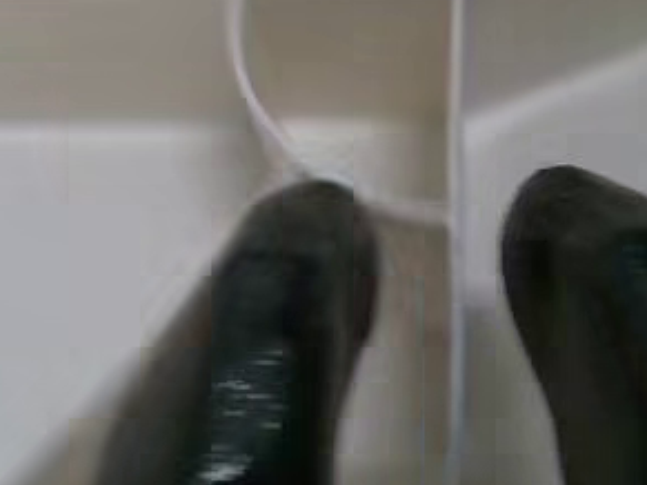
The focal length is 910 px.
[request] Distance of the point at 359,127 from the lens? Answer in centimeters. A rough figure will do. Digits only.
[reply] 14
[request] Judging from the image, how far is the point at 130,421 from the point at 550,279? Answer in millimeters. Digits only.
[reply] 40
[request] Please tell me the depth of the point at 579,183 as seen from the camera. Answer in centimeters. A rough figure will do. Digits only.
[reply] 9
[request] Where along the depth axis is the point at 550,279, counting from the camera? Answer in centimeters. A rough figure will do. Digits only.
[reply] 8
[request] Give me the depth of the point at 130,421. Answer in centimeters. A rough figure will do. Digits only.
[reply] 6
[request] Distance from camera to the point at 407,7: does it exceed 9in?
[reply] no
